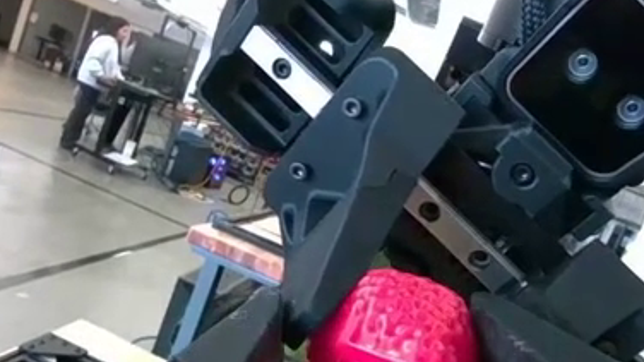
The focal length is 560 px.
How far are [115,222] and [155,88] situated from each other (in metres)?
1.581

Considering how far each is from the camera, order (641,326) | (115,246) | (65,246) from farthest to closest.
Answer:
(115,246) > (65,246) > (641,326)

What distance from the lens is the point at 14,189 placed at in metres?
4.128

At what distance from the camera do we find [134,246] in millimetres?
3926

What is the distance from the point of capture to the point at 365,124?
0.149 meters

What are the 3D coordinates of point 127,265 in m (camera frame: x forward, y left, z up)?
(3.585, 1.268, -0.551)

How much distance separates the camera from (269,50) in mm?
167

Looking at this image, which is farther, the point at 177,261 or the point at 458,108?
the point at 177,261

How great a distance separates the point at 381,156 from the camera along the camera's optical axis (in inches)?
5.16

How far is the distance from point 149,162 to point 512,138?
5.874 meters

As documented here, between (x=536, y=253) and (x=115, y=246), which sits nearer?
(x=536, y=253)

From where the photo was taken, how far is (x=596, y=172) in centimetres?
16.0

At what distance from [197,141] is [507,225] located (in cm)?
573.5

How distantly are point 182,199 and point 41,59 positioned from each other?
1975 millimetres

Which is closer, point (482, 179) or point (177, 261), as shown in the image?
point (482, 179)

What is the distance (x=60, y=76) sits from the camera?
225.69 inches

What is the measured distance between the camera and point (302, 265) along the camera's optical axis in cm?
11.3

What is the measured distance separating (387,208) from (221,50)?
82 mm

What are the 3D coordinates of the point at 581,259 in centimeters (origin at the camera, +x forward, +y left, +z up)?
(13.5, -6.4, -2.0)

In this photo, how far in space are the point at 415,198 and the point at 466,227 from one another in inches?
0.67

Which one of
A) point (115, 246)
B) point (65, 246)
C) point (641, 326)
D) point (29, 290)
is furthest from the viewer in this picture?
point (115, 246)

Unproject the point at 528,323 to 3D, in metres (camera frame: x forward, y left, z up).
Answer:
(0.088, -0.033, -0.023)

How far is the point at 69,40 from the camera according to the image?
5.586 meters
